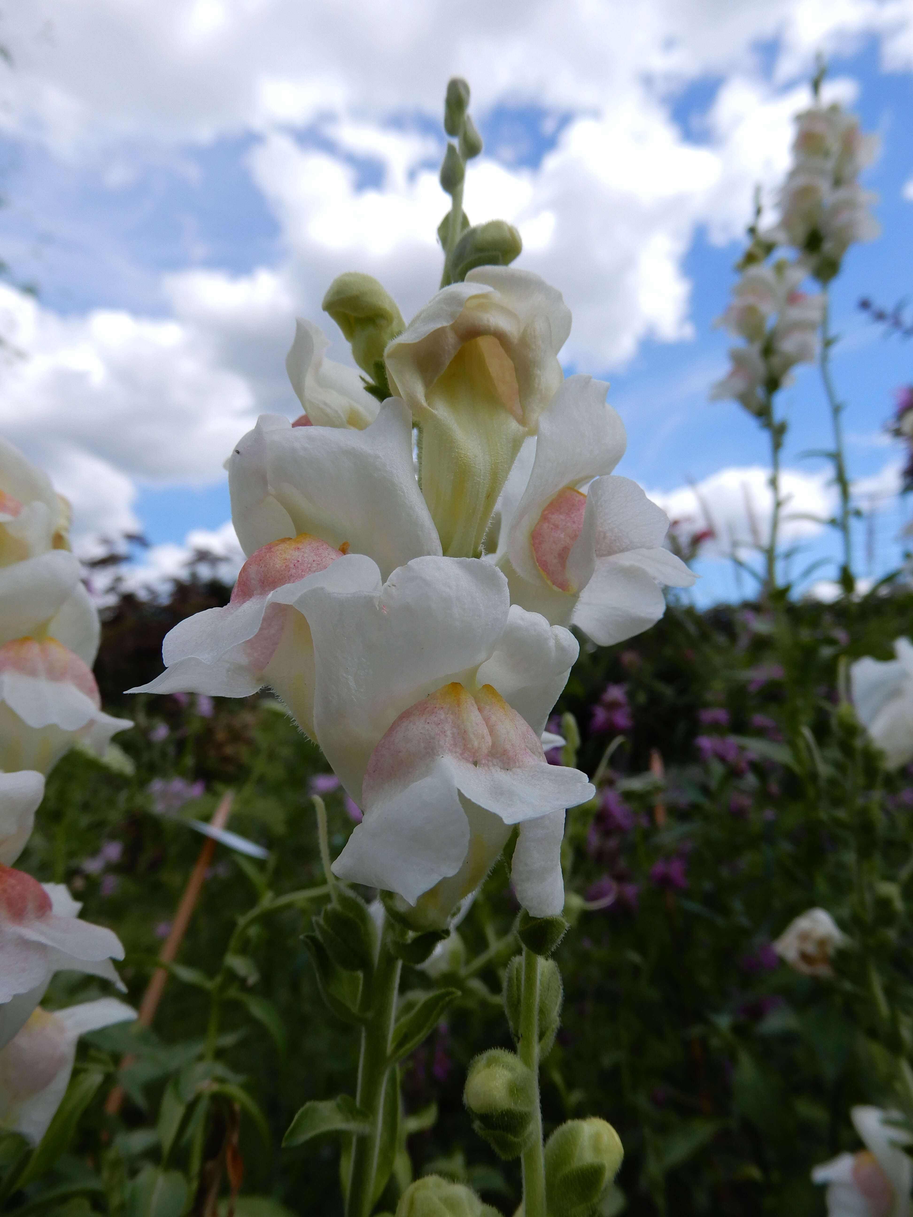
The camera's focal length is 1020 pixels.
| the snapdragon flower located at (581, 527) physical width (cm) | 2.7 |
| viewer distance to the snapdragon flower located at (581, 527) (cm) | 14.7 |
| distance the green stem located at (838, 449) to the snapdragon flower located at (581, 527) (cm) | 44.6 |
